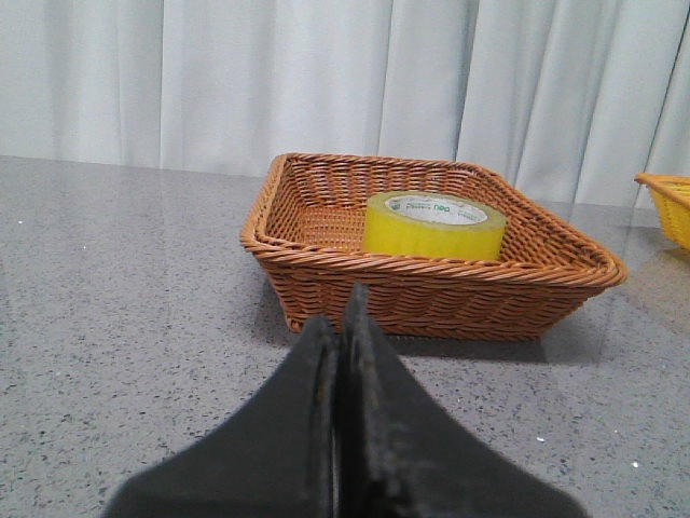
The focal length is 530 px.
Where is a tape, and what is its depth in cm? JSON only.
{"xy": [435, 225], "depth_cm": 38.4}
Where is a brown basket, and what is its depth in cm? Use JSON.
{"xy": [325, 254], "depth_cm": 29.8}
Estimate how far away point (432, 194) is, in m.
0.475
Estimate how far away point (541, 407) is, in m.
0.295
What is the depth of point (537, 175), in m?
0.793
